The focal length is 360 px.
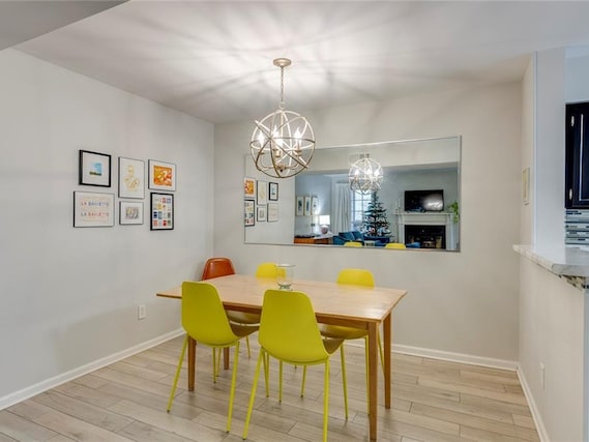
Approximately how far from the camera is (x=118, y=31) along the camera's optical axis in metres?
2.23

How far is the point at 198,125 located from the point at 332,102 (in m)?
1.63

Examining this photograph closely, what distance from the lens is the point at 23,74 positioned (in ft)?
8.31

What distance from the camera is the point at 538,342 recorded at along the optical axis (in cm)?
235

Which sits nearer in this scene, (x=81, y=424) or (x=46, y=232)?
(x=81, y=424)

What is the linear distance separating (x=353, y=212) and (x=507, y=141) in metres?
1.48

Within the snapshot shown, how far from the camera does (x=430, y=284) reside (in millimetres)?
3495

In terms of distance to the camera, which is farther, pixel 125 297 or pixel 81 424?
pixel 125 297

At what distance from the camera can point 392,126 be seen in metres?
3.61

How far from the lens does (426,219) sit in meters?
3.51

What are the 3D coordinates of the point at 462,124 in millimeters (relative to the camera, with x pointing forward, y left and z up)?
(3363, -1529, 880)

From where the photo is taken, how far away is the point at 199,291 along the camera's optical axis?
2276 mm

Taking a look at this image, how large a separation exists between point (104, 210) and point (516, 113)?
367 centimetres

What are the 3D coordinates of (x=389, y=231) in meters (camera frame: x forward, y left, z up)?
(3.62, -0.94, -0.10)

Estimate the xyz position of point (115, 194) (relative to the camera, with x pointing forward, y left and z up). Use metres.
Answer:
(3.24, 1.63, 0.25)

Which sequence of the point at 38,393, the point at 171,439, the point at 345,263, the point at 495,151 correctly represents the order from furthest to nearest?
1. the point at 345,263
2. the point at 495,151
3. the point at 38,393
4. the point at 171,439

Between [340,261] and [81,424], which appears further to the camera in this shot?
[340,261]

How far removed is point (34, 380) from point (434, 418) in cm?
283

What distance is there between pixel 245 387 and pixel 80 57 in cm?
277

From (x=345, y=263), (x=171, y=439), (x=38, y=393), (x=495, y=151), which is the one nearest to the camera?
(x=171, y=439)

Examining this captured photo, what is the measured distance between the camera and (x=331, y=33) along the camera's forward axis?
2291mm

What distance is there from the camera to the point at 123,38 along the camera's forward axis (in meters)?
2.33

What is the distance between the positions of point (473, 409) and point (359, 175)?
2.20m
